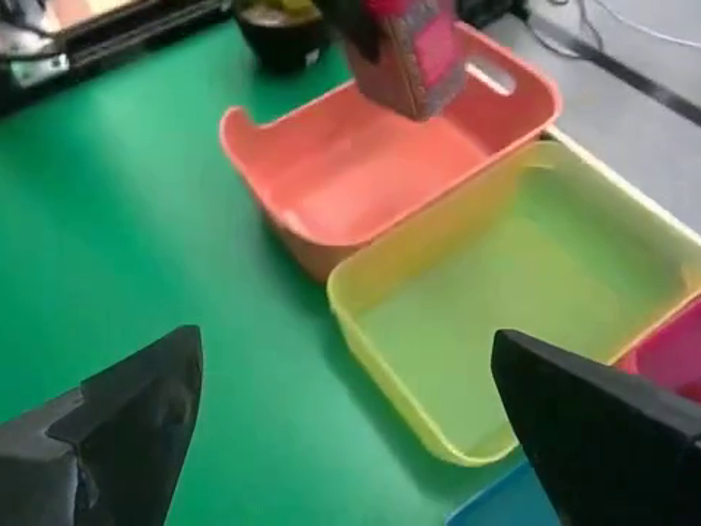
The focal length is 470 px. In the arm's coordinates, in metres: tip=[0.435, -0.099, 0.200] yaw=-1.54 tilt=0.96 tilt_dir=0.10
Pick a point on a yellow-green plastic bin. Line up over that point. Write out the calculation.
Yellow-green plastic bin: pixel (520, 278)
Where the gripper would land: (362, 490)
Error right in the image ≈ 0.117 m
Error up in the image ≈ 0.131 m
Image right, in the arm's axes = (cos(yaw), sin(yaw)) = (cos(-1.54), sin(-1.54)) = (0.031, -1.000)
Image up, in the arm's axes = (-sin(yaw), cos(yaw)) = (1.000, 0.031)
Move = error right * image right + error up * image up = 0.117 * (0.031, -1.000) + 0.131 * (1.000, 0.031) = (0.135, -0.113) m
Goal = tip + move = (0.435, -0.099) + (0.135, -0.113) = (0.570, -0.212) m
Length of the move = sqrt(0.135^2 + (-0.113)^2) = 0.176 m
Already lined up (within 0.02 m)? 0.176 >= 0.02, so no
